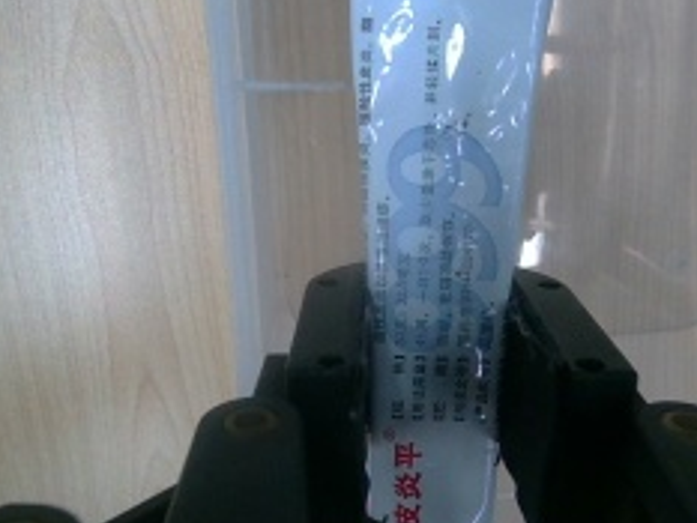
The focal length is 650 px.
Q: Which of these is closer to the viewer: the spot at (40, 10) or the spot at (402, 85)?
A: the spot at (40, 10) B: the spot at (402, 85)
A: B
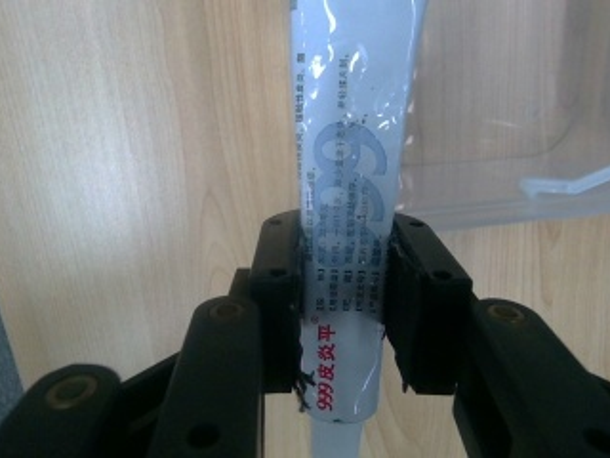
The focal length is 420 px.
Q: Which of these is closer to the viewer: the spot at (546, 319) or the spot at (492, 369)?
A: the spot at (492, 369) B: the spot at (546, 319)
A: A
